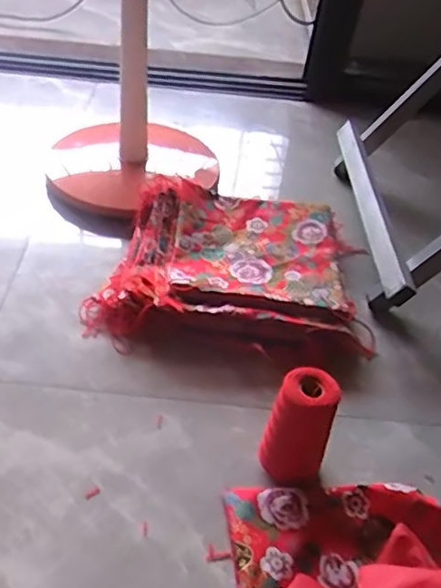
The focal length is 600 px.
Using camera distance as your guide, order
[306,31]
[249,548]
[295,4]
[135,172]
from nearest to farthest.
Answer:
1. [249,548]
2. [135,172]
3. [306,31]
4. [295,4]

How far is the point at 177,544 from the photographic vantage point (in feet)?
1.73

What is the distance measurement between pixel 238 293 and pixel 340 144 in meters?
0.46

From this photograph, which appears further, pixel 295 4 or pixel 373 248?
pixel 295 4

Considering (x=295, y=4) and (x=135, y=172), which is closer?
(x=135, y=172)

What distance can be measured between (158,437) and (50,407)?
11.9 cm

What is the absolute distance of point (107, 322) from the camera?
70.9 cm

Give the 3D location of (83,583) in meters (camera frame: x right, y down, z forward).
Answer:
(-0.114, 0.242, 0.488)

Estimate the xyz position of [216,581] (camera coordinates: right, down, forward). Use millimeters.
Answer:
(-3, 245, 505)

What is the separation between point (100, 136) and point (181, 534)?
690mm

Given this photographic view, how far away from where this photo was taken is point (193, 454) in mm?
596

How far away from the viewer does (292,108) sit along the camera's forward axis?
1226 millimetres

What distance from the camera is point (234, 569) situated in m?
0.51

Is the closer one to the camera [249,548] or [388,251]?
[249,548]

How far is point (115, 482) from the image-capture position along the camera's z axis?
1.842 feet

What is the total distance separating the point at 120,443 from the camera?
0.59 meters

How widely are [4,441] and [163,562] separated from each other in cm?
19.7

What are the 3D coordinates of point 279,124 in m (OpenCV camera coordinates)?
(0.118, -0.344, 1.249)

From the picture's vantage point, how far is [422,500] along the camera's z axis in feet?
1.83

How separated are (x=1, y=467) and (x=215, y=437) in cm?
21.3

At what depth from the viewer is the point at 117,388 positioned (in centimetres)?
64.3

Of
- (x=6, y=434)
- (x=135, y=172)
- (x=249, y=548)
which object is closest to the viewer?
(x=249, y=548)

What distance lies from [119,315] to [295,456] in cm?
27.5
